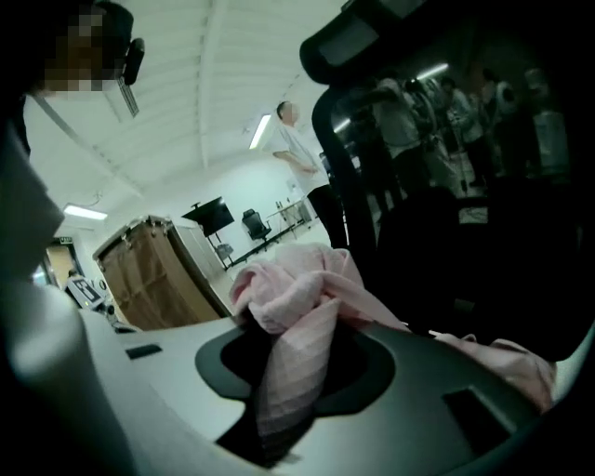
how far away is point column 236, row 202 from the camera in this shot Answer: approx. 3.67 metres
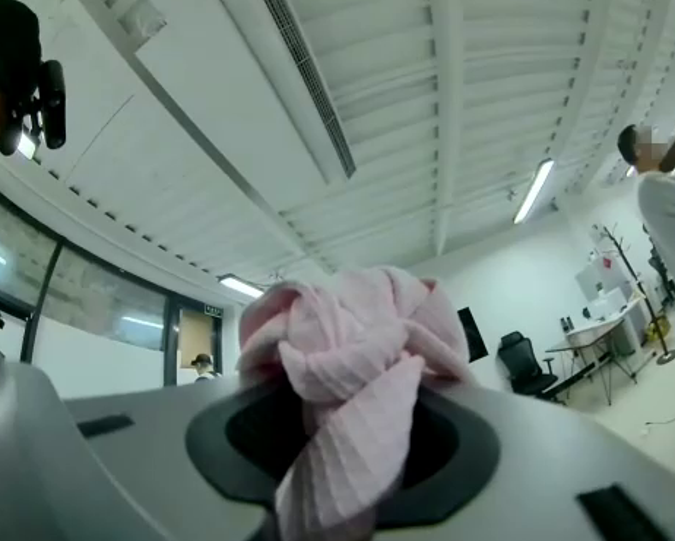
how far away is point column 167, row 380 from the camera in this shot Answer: approx. 2.35 metres
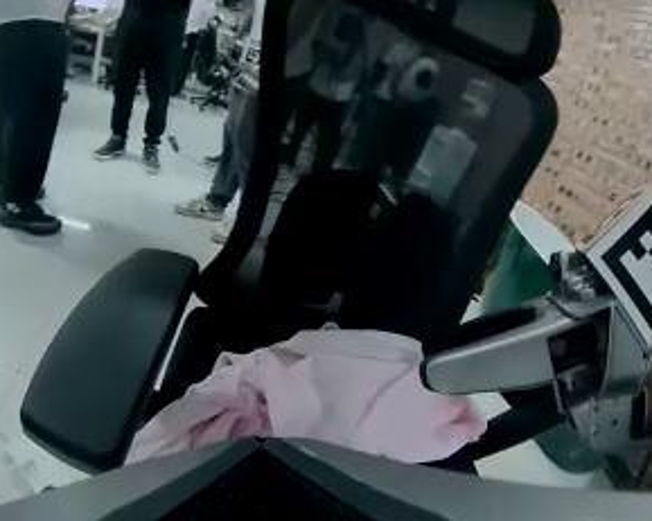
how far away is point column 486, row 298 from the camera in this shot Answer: approx. 1.69 metres
